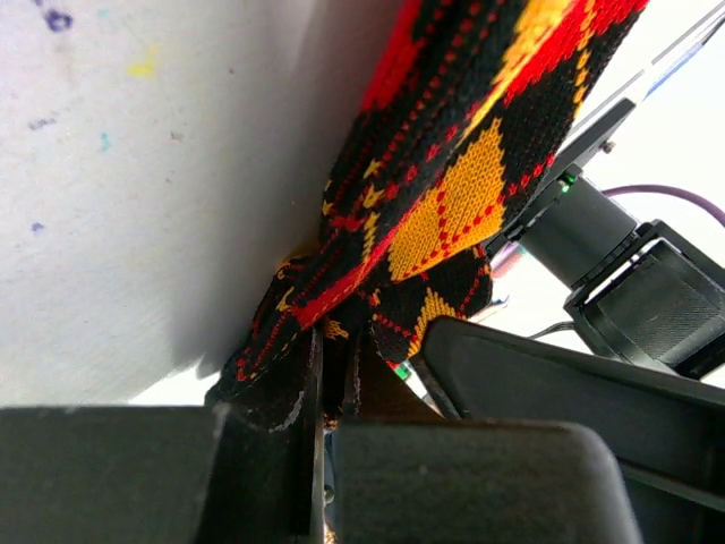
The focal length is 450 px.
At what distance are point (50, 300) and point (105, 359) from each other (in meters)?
0.027

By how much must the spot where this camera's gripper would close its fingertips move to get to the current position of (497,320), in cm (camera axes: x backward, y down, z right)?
(-59.3, 5.8, 23.5)

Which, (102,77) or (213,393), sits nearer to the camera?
(102,77)

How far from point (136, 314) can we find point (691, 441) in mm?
129

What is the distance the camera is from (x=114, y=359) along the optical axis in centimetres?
9.1

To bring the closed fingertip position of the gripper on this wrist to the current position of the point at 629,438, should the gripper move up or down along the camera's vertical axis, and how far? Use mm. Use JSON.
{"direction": "down", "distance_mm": 22}

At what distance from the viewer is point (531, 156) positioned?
0.335ft

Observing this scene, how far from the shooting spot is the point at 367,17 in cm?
6.8

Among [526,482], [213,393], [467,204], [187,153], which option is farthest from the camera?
[213,393]

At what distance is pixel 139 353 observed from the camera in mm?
95

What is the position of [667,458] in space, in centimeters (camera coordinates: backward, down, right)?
(-10.6, 4.4, 7.4)

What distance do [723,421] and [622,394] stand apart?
23 millimetres

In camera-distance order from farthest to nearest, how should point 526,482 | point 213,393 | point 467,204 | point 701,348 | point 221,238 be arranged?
point 701,348 > point 213,393 > point 467,204 > point 221,238 > point 526,482

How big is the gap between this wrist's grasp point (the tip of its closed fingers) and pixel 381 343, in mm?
14

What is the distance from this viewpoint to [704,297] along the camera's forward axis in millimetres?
248

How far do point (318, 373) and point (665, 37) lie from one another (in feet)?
1.019

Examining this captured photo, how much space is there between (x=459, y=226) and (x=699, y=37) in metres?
0.434

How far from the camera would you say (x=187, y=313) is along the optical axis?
98 mm

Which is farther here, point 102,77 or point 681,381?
point 681,381

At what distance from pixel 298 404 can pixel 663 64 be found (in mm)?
411

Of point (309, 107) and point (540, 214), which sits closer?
point (309, 107)

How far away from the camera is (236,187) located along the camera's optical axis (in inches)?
3.03

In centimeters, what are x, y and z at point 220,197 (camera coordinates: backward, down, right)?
(-7.6, -1.3, -2.4)

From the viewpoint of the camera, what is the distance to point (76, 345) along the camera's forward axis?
7.7 centimetres

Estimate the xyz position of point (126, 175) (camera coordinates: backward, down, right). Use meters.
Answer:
(-0.058, -0.013, -0.031)

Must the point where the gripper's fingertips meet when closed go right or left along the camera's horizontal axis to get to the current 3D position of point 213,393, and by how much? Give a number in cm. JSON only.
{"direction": "left", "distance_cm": 3.9}

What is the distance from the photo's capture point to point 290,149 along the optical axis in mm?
80
